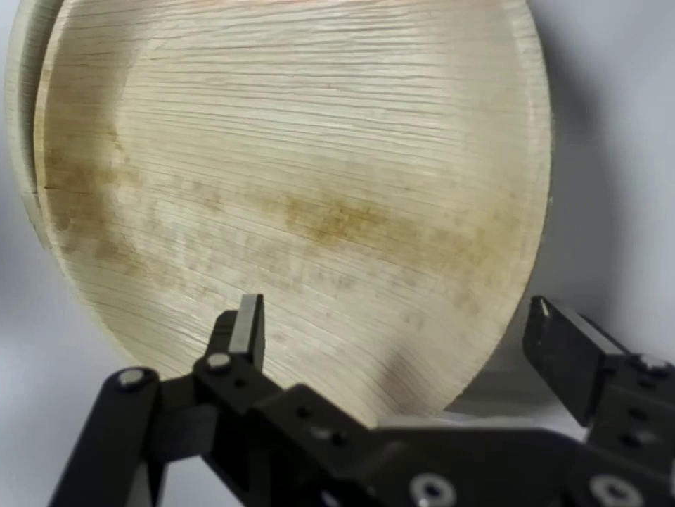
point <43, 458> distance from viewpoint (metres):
0.359
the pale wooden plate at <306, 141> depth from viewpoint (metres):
0.216
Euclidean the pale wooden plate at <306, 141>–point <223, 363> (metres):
0.130
